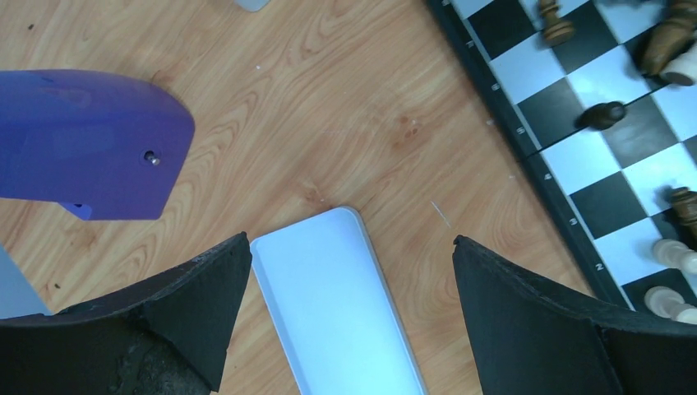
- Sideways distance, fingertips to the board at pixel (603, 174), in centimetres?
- 15.0 cm right
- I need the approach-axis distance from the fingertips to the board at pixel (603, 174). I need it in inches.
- 2.6 in
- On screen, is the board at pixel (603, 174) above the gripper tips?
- yes
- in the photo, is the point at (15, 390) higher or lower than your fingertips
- lower
